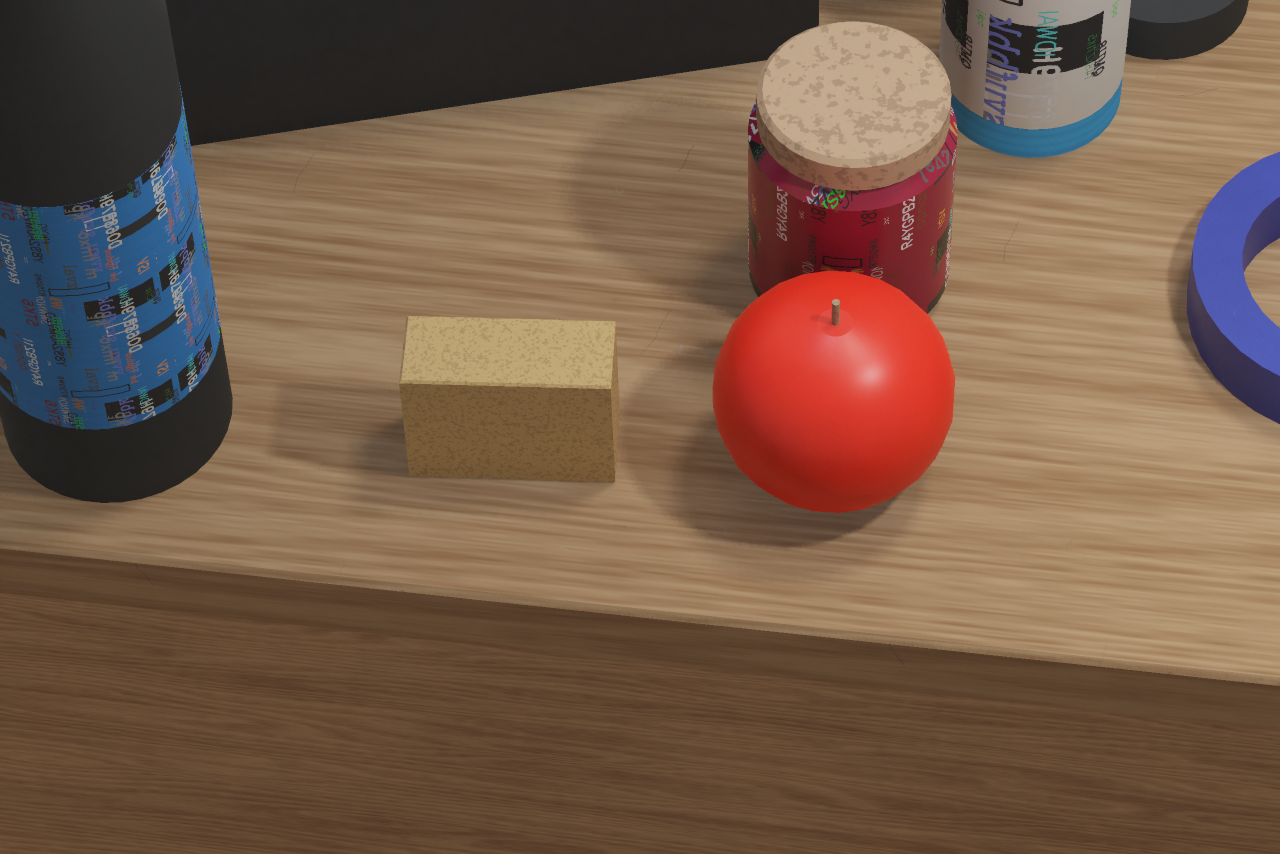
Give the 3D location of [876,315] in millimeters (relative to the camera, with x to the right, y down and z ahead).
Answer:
(74, -35, 1290)

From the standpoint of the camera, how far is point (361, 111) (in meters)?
1.43

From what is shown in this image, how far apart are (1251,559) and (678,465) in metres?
0.19

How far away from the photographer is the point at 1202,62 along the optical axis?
1.44 m

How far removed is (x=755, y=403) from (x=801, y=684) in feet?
3.22

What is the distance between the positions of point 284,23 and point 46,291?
17.8 cm

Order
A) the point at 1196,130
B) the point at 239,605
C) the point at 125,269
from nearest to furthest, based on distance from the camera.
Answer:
1. the point at 125,269
2. the point at 239,605
3. the point at 1196,130

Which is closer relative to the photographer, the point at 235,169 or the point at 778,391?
the point at 778,391

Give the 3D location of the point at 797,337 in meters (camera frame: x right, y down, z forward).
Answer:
(0.049, -0.028, 1.285)

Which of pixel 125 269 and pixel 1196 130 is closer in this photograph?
pixel 125 269

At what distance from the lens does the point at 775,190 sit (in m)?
1.32

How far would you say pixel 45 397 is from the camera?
129.8 centimetres

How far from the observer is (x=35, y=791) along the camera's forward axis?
2.22m

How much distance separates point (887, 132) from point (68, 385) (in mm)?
270

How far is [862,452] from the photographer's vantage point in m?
1.28

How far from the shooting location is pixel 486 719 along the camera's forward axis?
2.25 meters

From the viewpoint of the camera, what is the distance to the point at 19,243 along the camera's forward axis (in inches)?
48.61
